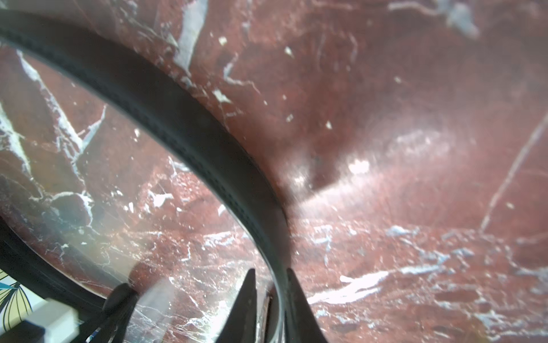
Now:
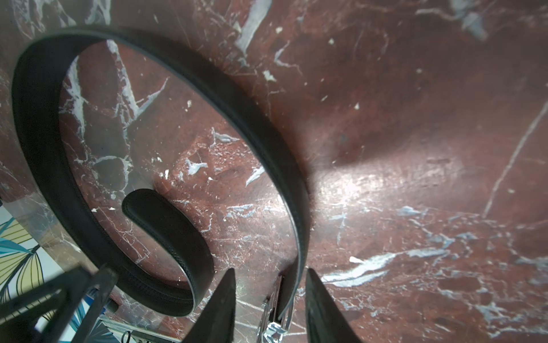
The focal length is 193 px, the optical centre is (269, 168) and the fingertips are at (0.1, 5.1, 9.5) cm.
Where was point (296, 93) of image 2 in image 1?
[256, 114]
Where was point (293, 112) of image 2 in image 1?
[257, 135]
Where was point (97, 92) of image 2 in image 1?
[31, 126]
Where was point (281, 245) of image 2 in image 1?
[267, 269]
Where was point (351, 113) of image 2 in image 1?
[323, 133]
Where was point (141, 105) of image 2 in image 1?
[84, 138]
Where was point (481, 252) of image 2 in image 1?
[478, 266]
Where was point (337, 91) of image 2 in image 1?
[303, 110]
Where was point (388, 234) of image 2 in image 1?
[378, 253]
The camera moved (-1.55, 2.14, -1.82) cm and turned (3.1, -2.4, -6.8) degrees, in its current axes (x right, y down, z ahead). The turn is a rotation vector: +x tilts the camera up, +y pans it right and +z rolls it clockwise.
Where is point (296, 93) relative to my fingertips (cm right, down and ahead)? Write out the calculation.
In image 1: (256, 114)
Lens distortion: small
Without the rotation = (256, 114) rotated by (-3.1, 2.4, 6.8) degrees = (270, 124)
Shift in y = 124 - 93 = 31 px
Pixels from centre = 124 - 168 = -44 px
Depth = (focal length × move down - pixels from centre × move ahead) / shift = (193 × 2.14 - (-44) × (-1.82)) / 31 = (413.02 - 80.08) / 31 = 332.94 / 31 = 10.7 cm
Right of the camera ≈ 1.5 cm
Down from the camera ≈ -3.9 cm
Offset = (right, down, depth) - fingertips = (1.5, -3.9, 10.7) - (0.1, 5.1, 9.5) = (1.4, -9.0, 1.2) cm
Between the fingers? no
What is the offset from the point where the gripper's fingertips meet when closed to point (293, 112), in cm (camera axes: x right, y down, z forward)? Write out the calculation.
In image 1: (257, 135)
Lens distortion: small
Without the rotation = (257, 135) rotated by (-3.1, 2.4, 6.8) degrees = (268, 145)
Shift in y = 145 - 112 = 33 px
Pixels from centre = 145 - 168 = -23 px
Depth = (focal length × move down - pixels from centre × move ahead) / shift = (193 × 2.14 - (-23) × (-1.82)) / 33 = (413.02 - 41.86) / 33 = 371.16 / 33 = 11.2 cm
Right of the camera ≈ 1.4 cm
Down from the camera ≈ -3.0 cm
Offset = (right, down, depth) - fingertips = (1.4, -3.0, 11.2) - (0.1, 5.1, 9.5) = (1.3, -8.1, 1.7) cm
Between the fingers? no
